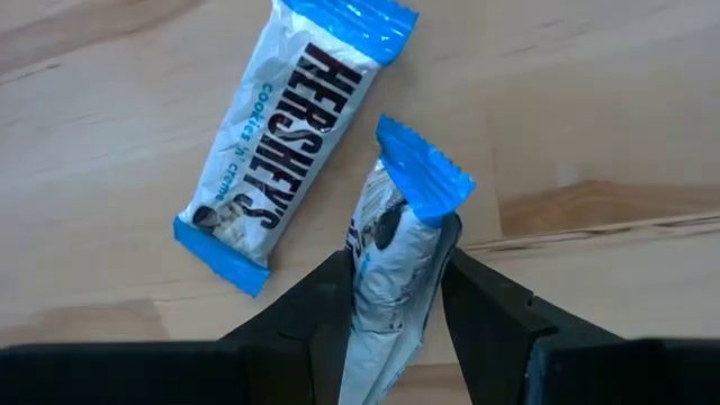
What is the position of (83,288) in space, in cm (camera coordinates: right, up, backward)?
(-11.0, -3.3, -14.0)

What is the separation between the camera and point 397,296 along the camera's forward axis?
93 mm

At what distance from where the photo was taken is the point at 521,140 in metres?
0.093

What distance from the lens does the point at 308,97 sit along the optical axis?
88 mm

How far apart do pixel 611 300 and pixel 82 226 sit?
0.175m

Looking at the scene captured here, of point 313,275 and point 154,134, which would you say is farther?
point 154,134

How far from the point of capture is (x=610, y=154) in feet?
0.298

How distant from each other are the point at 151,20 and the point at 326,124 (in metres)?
0.057

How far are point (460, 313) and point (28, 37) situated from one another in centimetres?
14.2

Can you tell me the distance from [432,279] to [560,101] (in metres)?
0.055

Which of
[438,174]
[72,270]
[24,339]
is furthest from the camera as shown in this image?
[24,339]

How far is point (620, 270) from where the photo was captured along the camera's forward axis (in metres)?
0.102

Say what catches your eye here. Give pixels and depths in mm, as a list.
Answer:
- blue-and-white foil candy bar (396, 243): 86 mm
- wooden table (585, 101): 87 mm

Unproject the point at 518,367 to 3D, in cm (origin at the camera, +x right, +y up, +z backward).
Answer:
(2.6, -2.9, -6.3)

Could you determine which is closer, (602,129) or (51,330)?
(602,129)

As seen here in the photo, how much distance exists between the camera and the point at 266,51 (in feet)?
0.279

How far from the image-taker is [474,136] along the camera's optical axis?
9.4 centimetres

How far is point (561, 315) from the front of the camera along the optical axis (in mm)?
66
